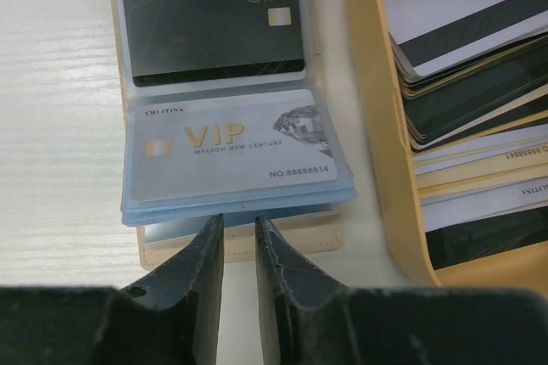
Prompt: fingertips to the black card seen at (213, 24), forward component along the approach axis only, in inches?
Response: Approximately 3.6 inches.

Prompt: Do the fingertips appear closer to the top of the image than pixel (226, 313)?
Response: Yes.

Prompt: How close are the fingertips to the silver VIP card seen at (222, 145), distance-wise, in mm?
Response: It measures 35 millimetres.

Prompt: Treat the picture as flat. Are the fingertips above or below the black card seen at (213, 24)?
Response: In the picture, the fingertips are below the black card seen at (213, 24).

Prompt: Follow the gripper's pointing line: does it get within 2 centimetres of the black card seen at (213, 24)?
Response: no

